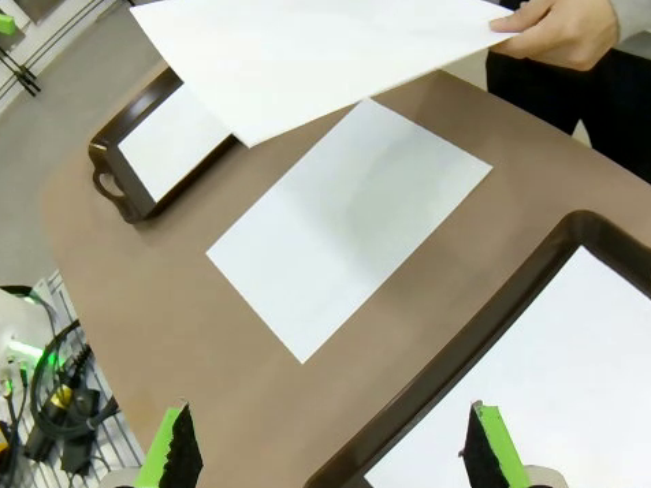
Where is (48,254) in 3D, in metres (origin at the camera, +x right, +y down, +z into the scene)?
(-1.382, 0.040, 2.201)

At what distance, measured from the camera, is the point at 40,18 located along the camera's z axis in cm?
327.6

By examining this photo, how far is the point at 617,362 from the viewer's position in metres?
0.37

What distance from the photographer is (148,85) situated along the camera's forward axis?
0.82 metres

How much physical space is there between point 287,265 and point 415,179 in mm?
174

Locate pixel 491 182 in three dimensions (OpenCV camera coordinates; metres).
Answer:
(0.180, -0.068, 0.513)

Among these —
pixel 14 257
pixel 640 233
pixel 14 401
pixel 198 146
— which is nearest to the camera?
pixel 640 233

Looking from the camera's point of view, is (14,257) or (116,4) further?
(116,4)

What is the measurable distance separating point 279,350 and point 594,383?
0.31m

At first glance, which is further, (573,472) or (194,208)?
(194,208)

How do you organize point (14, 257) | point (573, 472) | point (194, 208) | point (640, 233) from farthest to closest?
point (14, 257) → point (194, 208) → point (640, 233) → point (573, 472)

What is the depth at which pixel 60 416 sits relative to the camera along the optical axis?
70.5cm

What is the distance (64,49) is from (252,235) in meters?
3.97

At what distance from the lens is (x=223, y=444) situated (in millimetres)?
479

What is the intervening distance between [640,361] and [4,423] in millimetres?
1024

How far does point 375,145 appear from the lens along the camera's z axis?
596 mm

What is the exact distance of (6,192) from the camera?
274.9 centimetres

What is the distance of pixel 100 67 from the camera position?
3.00m

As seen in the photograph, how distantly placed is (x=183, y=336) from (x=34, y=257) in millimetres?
2136

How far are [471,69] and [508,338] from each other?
160.0cm

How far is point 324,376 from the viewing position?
0.48m

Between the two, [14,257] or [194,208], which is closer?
[194,208]

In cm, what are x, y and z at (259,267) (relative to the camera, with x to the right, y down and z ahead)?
(-7.7, 2.7, 57.2)
